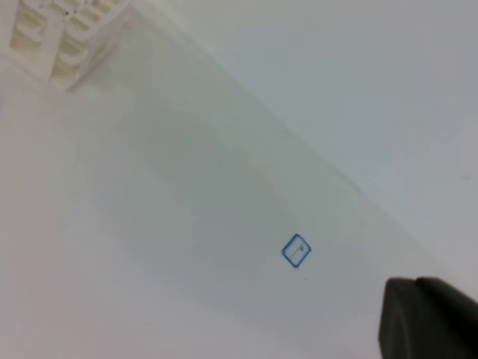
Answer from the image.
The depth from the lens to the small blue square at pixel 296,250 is 51 cm.
